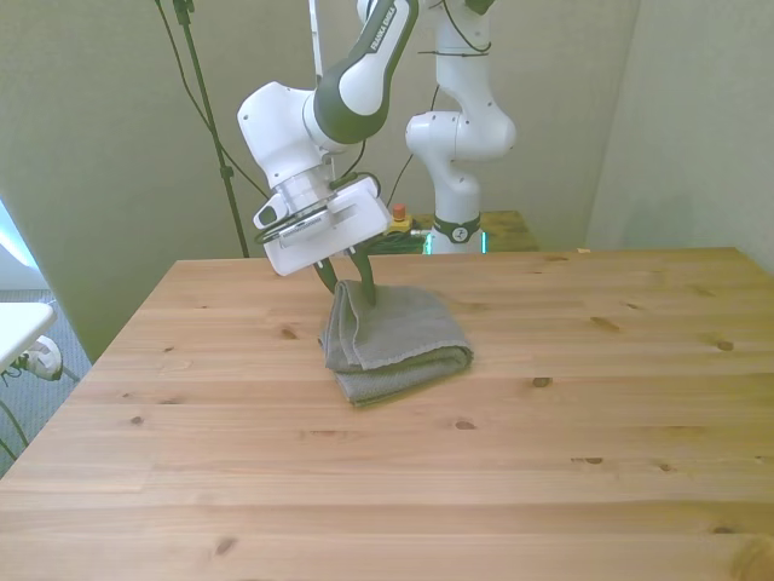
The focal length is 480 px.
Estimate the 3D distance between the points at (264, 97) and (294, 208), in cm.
15.3
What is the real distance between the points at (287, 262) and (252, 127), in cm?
20.1
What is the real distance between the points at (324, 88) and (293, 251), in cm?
24.1
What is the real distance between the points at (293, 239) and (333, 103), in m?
0.214
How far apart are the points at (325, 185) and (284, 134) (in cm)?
8.8
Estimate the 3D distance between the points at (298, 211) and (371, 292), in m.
0.166
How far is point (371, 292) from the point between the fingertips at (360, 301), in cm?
3.2
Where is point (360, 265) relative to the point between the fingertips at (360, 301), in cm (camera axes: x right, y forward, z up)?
0.2, -3.4, 5.6
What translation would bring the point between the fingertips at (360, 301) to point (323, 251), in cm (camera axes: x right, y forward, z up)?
-5.5, -3.8, 7.8
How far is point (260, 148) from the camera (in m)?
0.662
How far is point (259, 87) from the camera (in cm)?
64.9
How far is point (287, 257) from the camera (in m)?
0.738
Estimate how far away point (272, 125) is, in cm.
65.1
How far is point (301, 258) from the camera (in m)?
0.734
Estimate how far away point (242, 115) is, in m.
0.656
